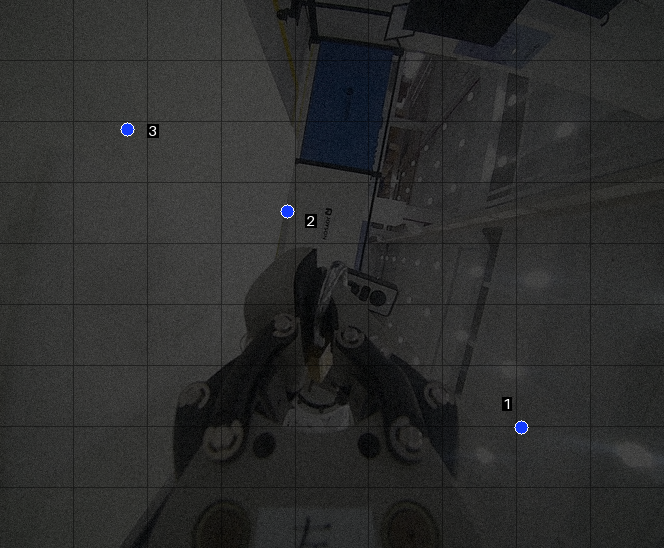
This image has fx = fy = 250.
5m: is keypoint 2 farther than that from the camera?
No.

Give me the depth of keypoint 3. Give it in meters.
The camera is separated from keypoint 3 by 0.15m.

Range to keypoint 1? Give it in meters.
The estimated depth of keypoint 1 from the camera is 5.69m.

